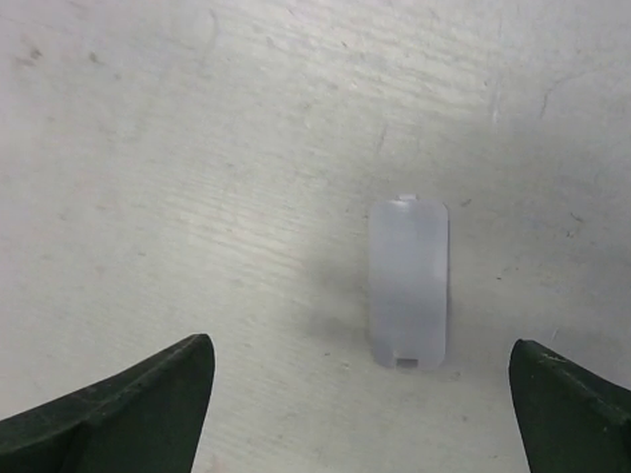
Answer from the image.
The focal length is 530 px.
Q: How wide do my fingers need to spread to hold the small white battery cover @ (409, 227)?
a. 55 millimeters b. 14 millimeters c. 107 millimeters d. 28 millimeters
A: d. 28 millimeters
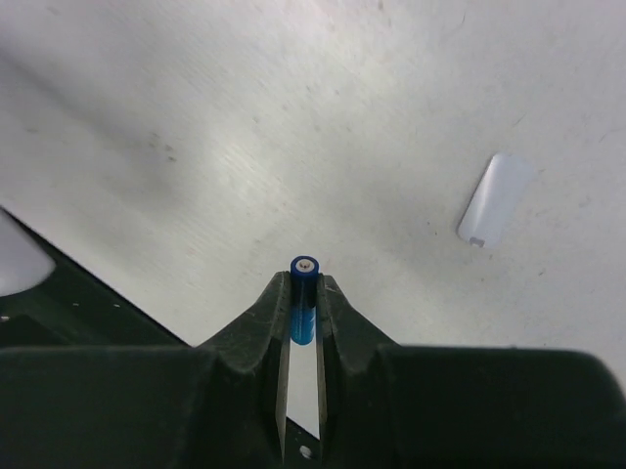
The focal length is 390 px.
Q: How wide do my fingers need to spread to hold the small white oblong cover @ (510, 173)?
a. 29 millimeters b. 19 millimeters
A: a. 29 millimeters
